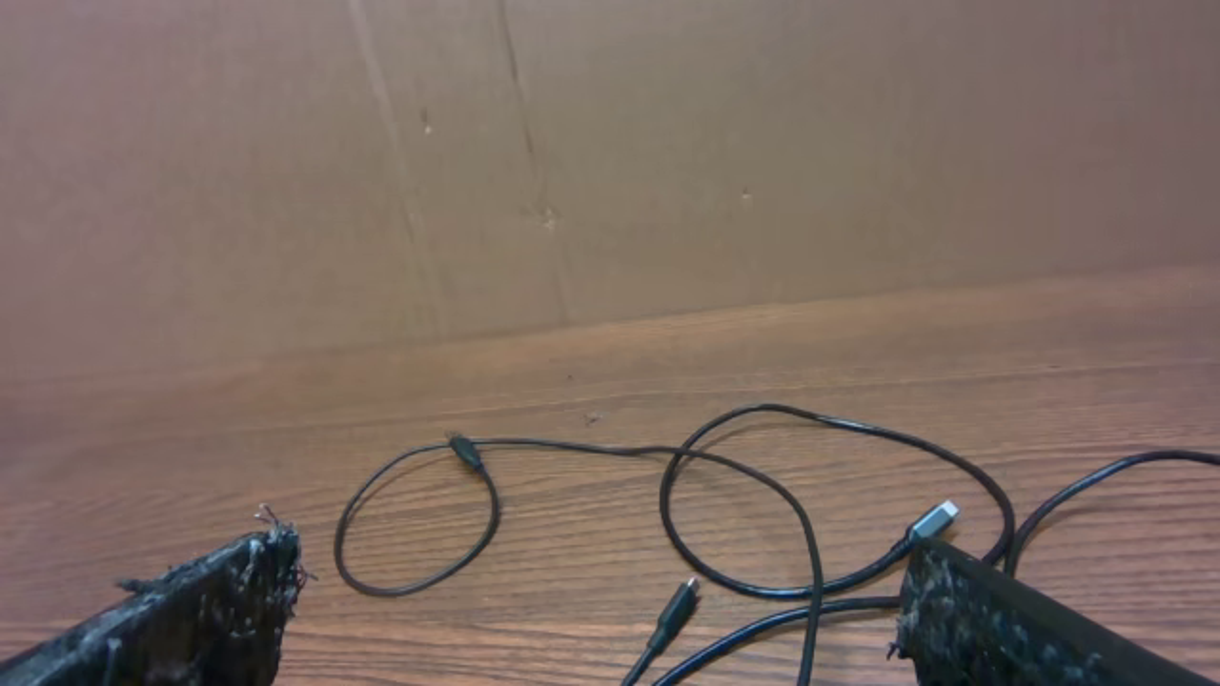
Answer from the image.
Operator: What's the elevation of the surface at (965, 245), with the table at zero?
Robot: Its height is 3.8 cm.
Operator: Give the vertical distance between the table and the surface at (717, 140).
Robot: Its height is 16.4 cm.
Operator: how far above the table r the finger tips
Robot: I'd estimate 18.5 cm.
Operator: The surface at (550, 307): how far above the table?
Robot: Its height is 2.4 cm.
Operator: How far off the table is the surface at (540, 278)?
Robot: Its height is 5.6 cm.
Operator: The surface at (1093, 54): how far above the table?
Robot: Its height is 18.2 cm.
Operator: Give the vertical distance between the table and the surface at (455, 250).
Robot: Its height is 9.8 cm.
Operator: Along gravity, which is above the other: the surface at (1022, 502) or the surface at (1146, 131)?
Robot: The surface at (1146, 131) is higher.
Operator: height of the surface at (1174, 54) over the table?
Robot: Its height is 17.1 cm.
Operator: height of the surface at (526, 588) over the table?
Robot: Its height is 0.0 cm.
